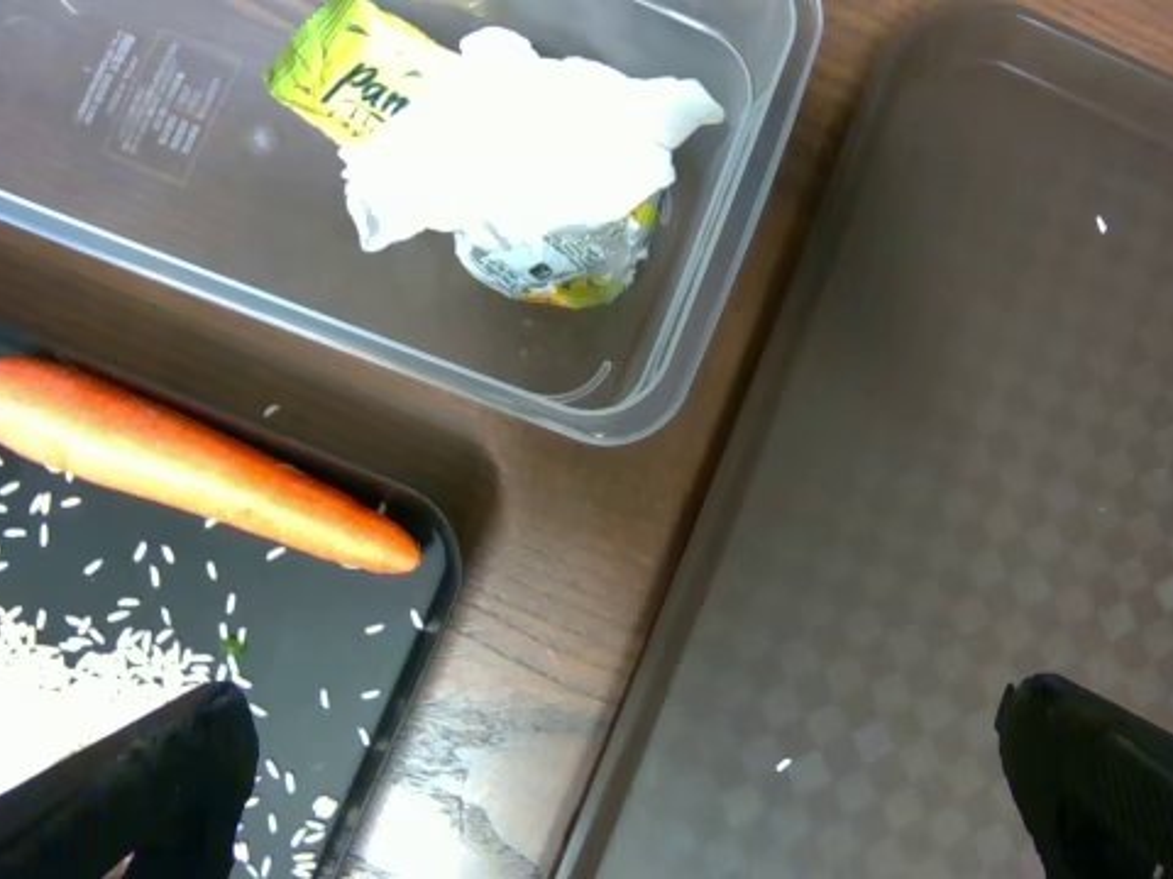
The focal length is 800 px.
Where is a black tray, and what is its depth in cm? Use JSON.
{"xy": [309, 606], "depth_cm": 25.6}
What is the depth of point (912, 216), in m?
0.291
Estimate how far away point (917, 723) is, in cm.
27.3
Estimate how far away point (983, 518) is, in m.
0.283
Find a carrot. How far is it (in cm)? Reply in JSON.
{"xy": [69, 418], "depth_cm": 22.9}
